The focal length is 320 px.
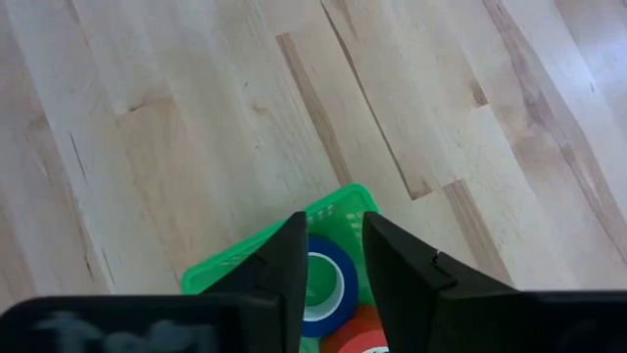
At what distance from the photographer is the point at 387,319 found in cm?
8.3

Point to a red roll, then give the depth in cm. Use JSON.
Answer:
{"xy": [355, 332], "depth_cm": 18.9}

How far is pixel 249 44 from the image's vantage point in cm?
24.1

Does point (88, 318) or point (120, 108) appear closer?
point (88, 318)

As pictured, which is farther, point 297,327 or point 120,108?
point 120,108

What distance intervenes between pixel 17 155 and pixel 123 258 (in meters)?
0.11

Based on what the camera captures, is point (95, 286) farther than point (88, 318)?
Yes

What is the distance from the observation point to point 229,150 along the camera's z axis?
232mm

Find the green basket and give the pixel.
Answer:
[209,271]

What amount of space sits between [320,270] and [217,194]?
9.0 cm

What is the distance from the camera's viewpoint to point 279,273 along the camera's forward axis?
0.214 ft

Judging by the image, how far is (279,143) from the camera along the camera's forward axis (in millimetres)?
234

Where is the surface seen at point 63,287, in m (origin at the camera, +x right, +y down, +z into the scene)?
(-0.171, 0.078, 0.218)

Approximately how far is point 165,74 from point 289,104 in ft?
0.31

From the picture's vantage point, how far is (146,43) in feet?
0.78

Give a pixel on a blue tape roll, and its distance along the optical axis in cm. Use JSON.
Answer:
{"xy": [328, 284], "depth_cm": 22.0}

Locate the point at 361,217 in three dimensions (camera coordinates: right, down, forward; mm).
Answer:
(33, 28, 212)

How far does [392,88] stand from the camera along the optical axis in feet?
0.79

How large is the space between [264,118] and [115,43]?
12.6 cm

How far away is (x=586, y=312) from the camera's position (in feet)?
0.12
